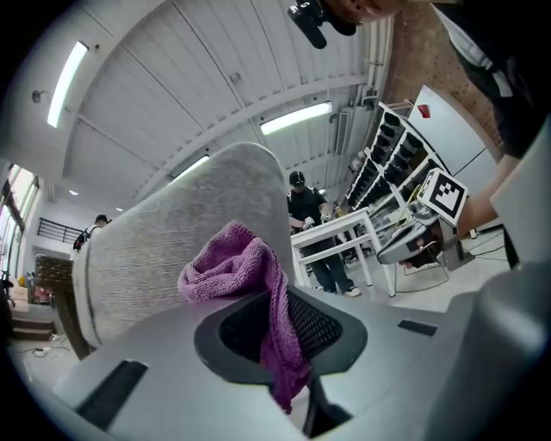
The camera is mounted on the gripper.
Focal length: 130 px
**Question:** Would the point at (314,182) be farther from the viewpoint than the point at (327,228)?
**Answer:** Yes

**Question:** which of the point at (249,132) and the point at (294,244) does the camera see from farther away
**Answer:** point at (249,132)

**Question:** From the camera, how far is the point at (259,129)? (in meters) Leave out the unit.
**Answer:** 2.15

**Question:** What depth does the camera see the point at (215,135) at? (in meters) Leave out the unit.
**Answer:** 1.81

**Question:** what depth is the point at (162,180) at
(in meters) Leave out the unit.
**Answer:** 2.31

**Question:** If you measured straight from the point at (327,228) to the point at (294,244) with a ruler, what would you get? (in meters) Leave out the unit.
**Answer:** 0.31

